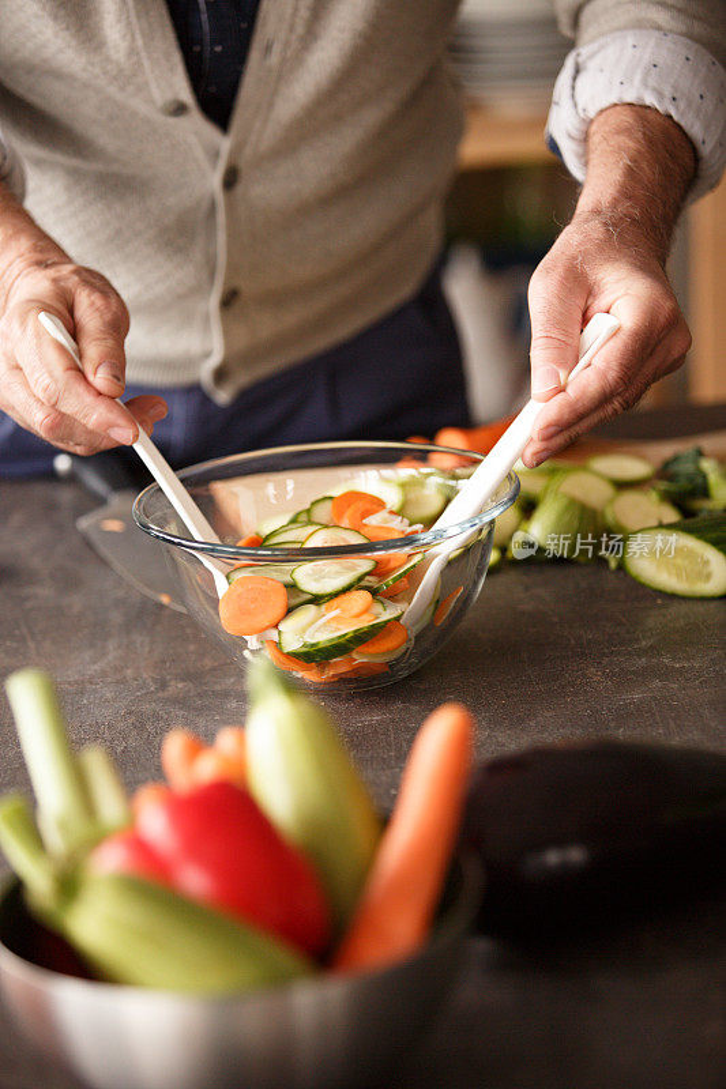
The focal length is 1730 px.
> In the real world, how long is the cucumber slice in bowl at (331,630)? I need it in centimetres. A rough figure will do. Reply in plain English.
Based on the photo, the length of the cucumber slice in bowl at (331,630) is estimated at 7 cm.
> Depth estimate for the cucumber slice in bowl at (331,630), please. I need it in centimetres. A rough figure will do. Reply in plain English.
The cucumber slice in bowl at (331,630) sits 98 cm from the camera.
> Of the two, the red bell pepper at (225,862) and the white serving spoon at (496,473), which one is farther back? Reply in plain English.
Of the red bell pepper at (225,862) and the white serving spoon at (496,473), the more distant from the viewpoint is the white serving spoon.
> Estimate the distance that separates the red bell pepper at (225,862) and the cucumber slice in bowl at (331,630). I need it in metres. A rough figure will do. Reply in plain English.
In the real scene, the red bell pepper at (225,862) and the cucumber slice in bowl at (331,630) are separated by 0.31 m, point to point.
